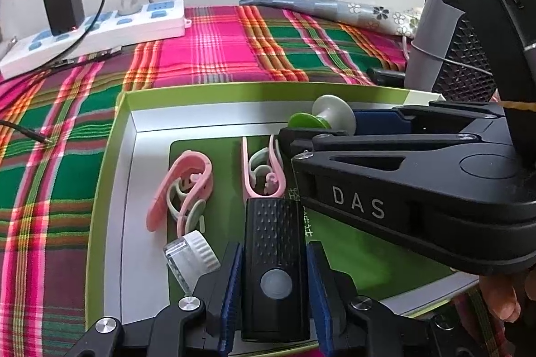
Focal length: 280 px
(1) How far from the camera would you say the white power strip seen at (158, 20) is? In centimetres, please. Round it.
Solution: 25
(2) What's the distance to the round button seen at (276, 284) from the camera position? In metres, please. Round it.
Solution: 0.10
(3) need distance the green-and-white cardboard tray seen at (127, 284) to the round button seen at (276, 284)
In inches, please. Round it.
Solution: 3
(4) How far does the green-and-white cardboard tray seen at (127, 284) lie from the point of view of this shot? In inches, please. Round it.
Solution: 5
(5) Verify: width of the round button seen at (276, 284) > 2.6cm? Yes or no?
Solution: no
